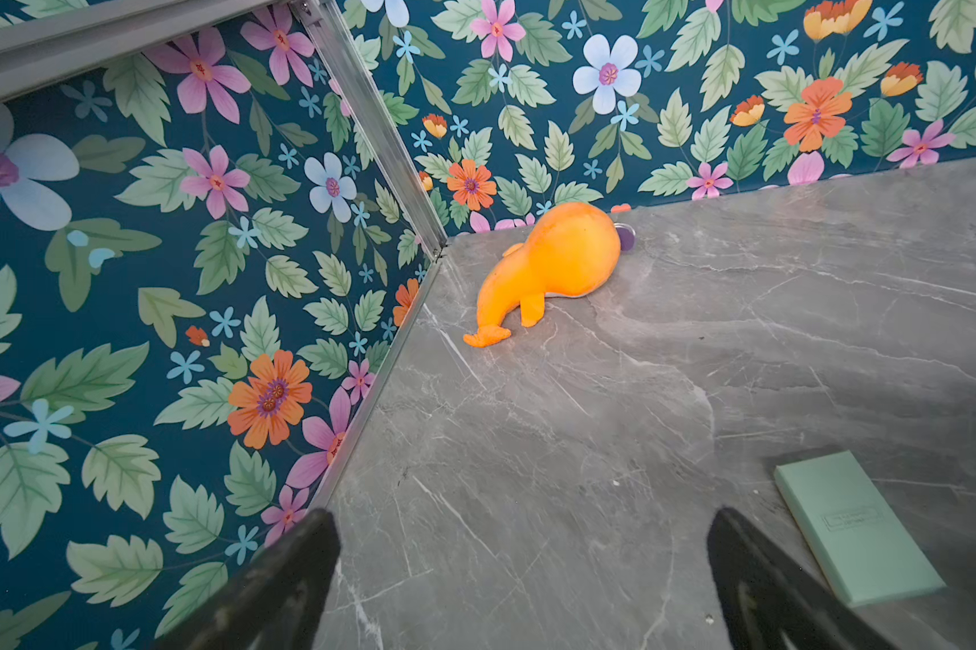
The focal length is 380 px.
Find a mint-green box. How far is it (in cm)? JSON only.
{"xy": [872, 560], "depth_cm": 23.5}
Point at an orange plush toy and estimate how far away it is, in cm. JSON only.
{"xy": [564, 261], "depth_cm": 45.5}
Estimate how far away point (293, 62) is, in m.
0.504
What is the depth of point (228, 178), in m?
0.418
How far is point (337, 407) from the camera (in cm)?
51.3
